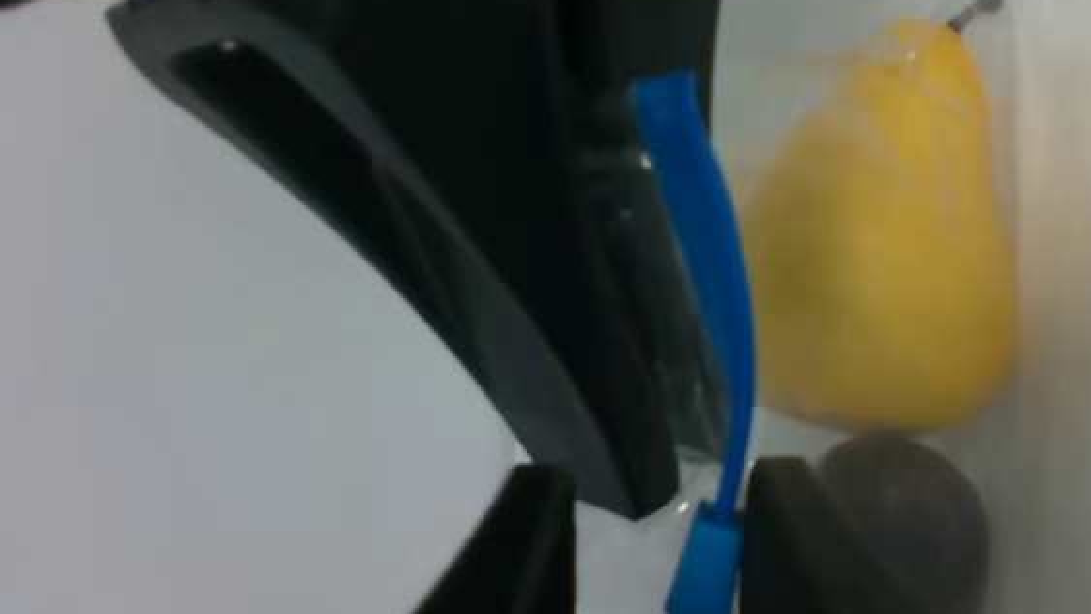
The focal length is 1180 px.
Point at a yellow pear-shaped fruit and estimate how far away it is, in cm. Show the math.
Position in the image: (876, 237)
Opposite edges: (857, 58), (899, 427)
Size in pixels = √((899 − 857)² + (427 − 58)²) = 371 px
Physical size ≈ 7.7 cm
Depth = focal length × physical size / size in pixels = 1180 × 7.7 / 371 = 24.5 cm
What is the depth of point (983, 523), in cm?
25.9
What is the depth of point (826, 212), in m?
0.227
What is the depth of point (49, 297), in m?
0.317
